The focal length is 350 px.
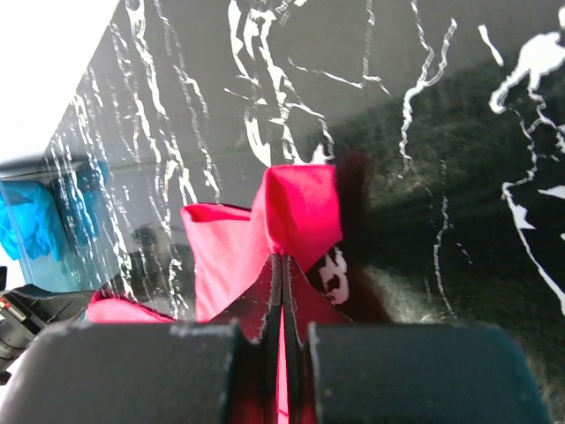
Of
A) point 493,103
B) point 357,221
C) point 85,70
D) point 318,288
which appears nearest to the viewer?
point 493,103

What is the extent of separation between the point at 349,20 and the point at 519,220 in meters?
0.09

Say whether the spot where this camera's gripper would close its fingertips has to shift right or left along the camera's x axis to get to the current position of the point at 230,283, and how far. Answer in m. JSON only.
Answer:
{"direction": "left", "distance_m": 0.033}

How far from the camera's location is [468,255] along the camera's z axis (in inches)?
4.28

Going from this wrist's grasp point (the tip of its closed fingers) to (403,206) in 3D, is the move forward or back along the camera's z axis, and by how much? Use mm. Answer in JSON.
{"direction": "back", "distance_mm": 28}

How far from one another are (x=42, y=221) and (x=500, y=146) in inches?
30.92

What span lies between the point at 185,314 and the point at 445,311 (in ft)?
0.79

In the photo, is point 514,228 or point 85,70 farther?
point 85,70

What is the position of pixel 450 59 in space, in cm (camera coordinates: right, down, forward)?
(4.7, -4.5, 9.8)

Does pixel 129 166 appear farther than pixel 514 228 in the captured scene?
Yes

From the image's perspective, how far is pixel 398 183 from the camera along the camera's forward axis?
120 mm

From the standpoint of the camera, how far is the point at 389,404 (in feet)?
0.10

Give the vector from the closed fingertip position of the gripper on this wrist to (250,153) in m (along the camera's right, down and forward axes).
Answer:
(-0.017, -0.052, 0.029)

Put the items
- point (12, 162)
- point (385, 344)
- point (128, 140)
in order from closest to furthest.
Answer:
1. point (385, 344)
2. point (128, 140)
3. point (12, 162)

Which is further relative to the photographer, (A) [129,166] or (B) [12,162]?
(B) [12,162]

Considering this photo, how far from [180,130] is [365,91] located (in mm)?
145

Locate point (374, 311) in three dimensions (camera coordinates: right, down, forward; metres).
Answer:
(0.037, 0.039, 0.142)

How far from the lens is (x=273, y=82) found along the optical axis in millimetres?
154

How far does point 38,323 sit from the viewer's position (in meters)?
0.54

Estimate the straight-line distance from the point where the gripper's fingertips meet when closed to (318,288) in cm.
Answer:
2.8

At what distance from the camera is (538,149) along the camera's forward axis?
0.290 ft

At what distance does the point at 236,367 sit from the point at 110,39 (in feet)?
1.05

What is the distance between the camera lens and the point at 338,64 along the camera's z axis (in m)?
0.13

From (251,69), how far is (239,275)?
11.1 cm

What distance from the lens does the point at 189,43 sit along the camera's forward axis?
0.20 m

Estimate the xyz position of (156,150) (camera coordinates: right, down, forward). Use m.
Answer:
(-0.099, -0.050, 0.263)

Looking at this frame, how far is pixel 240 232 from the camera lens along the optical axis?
0.638 feet
